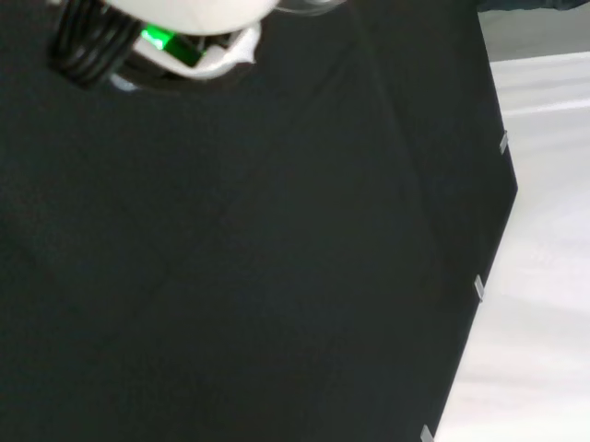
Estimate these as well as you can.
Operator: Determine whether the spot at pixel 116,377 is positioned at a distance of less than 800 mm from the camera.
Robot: Yes
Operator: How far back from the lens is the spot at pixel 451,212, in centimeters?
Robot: It's about 79.5 cm away.
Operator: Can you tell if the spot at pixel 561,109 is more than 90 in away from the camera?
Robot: No
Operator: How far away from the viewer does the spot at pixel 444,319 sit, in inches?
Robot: 30.9 in.
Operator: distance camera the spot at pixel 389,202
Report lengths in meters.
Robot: Maybe 0.643 m.
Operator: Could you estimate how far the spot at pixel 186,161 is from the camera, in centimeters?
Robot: I'd say 39.3 cm.
